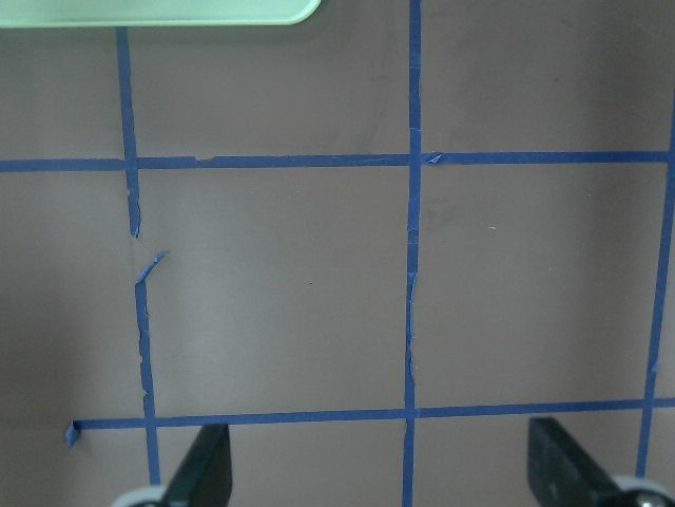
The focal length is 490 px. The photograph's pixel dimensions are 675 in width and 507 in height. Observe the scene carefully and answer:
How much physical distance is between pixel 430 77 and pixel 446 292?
0.624 ft

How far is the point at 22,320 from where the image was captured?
17.21 inches

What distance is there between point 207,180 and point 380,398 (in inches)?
10.15

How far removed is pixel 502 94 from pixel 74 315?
1.397 ft

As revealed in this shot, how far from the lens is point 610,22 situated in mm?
418

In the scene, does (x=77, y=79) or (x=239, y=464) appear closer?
(x=77, y=79)

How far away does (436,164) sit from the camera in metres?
0.43

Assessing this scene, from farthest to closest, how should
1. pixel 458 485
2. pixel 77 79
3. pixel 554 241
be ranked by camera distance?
pixel 458 485, pixel 554 241, pixel 77 79

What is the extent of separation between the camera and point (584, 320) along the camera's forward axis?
1.529 feet

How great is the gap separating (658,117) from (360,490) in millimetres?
446

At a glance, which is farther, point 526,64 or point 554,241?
point 554,241

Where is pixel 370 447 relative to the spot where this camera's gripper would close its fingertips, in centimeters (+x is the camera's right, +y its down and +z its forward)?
(1.9, 13.0, 31.8)

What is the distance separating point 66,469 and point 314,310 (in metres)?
0.28

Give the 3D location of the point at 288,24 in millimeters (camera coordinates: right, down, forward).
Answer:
(-42, -190, 404)

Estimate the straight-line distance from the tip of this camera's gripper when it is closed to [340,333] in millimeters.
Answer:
295

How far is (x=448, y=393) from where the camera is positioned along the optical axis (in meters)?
0.47

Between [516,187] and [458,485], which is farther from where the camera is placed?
[458,485]

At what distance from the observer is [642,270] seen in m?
0.46

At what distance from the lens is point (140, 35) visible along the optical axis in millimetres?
400

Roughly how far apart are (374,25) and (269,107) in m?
0.11

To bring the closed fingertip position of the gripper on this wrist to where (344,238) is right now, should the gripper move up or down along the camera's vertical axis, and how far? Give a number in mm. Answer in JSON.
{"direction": "up", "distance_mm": 73}

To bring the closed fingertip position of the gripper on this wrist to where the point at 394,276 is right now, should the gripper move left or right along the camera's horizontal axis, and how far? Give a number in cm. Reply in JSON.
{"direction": "right", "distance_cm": 3.9}

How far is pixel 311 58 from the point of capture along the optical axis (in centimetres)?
41.1

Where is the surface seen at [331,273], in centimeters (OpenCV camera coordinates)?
(-0.6, 1.6, 44.5)

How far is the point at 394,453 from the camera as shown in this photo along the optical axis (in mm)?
481

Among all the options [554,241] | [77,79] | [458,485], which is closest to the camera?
[77,79]

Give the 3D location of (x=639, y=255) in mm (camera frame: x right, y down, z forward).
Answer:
(282, 0, 458)
